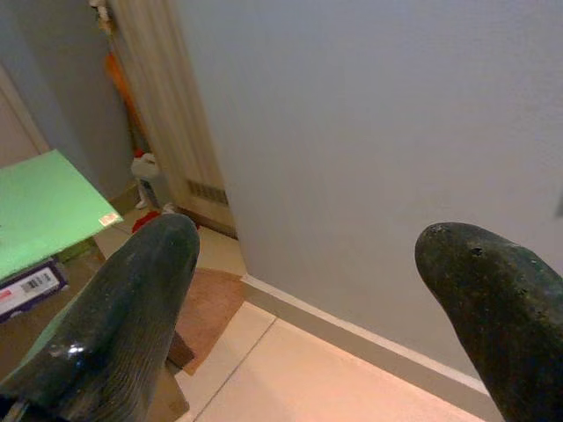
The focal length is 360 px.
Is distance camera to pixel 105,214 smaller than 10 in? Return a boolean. False
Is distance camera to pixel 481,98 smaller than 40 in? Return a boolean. True
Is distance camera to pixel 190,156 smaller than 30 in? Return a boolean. False
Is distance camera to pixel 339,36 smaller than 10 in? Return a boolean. False
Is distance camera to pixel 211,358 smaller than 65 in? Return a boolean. True
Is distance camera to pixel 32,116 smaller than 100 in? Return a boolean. True
